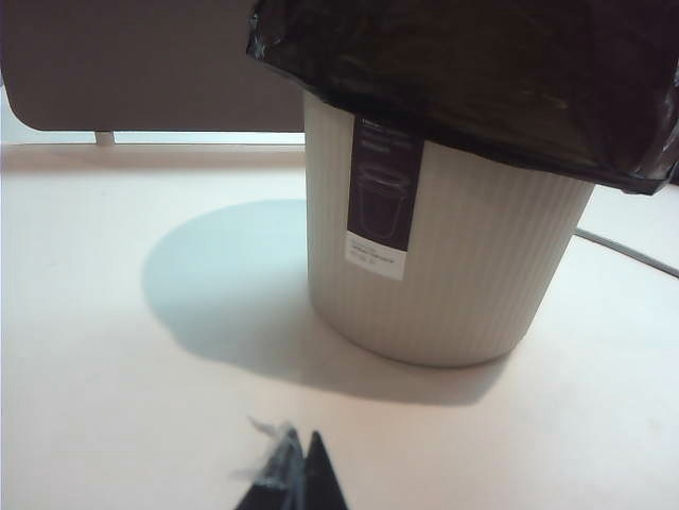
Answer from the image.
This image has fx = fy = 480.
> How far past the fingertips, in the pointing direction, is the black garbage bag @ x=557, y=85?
16.2 cm.
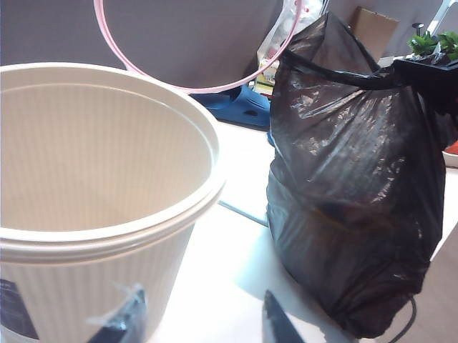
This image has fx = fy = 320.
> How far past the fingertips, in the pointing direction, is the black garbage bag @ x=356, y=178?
26.7 cm.
